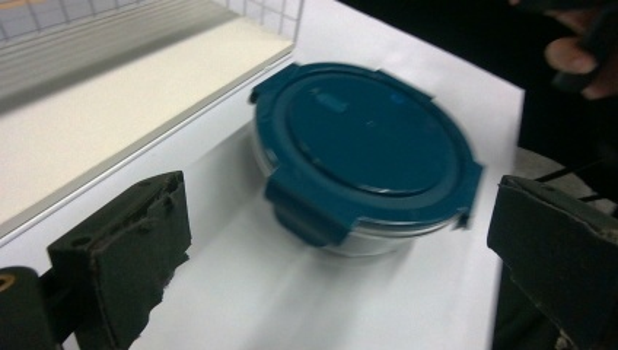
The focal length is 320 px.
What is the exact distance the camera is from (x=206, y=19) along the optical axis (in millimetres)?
352

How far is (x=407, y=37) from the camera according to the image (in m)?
0.481

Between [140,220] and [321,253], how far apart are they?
0.161m

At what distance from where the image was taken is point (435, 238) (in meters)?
0.244

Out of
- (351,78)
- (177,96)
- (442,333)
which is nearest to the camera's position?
(442,333)

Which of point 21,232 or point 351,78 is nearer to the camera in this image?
point 21,232

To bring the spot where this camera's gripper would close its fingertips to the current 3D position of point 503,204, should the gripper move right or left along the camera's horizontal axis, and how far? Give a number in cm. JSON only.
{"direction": "right", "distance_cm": 4.3}

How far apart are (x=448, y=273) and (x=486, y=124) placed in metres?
0.219

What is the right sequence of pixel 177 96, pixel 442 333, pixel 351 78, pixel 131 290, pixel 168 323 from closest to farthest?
pixel 131 290 < pixel 168 323 < pixel 442 333 < pixel 351 78 < pixel 177 96

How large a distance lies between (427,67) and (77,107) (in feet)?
1.310

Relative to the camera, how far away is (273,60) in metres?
0.343

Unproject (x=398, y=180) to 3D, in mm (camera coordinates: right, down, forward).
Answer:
(51, 3, 180)

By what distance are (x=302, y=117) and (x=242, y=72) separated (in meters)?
0.141

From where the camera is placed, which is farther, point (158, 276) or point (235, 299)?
point (235, 299)

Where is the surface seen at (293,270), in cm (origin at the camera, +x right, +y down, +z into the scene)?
(-1.0, 6.1, 20.3)

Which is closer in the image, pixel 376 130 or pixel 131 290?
pixel 131 290

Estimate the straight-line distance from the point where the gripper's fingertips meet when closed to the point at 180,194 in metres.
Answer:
0.053

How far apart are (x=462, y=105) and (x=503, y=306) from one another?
24.6cm

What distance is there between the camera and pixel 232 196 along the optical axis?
0.229m

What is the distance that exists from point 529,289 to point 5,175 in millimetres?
260

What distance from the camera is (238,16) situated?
0.371m

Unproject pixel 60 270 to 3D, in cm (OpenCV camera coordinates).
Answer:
(-4.4, 1.7, 5.6)

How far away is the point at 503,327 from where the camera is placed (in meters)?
0.217

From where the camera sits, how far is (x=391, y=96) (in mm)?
232

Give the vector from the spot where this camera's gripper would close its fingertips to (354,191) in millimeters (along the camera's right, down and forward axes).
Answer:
(15, 1, 57)

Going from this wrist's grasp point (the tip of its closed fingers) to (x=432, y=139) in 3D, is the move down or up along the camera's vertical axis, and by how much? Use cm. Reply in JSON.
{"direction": "up", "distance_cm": 3.1}

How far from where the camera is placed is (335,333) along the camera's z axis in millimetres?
184
